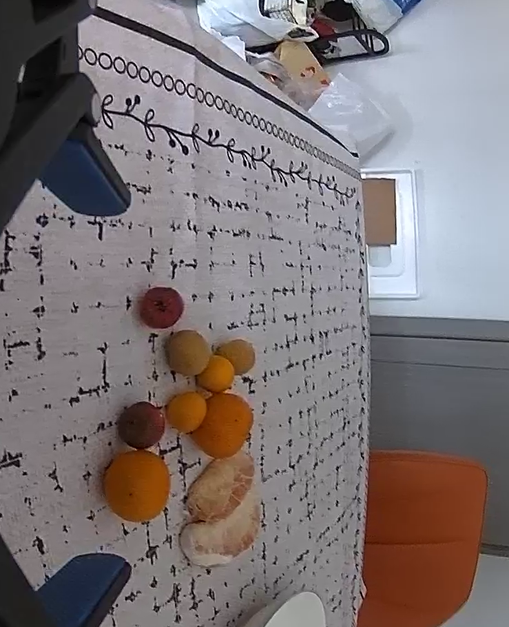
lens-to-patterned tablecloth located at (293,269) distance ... 46cm
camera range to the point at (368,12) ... 158cm
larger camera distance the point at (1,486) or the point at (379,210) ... the point at (379,210)
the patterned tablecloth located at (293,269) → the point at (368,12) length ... 158cm
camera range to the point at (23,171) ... 7cm
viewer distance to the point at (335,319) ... 54cm
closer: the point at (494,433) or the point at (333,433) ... the point at (333,433)
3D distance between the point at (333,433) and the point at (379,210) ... 138cm
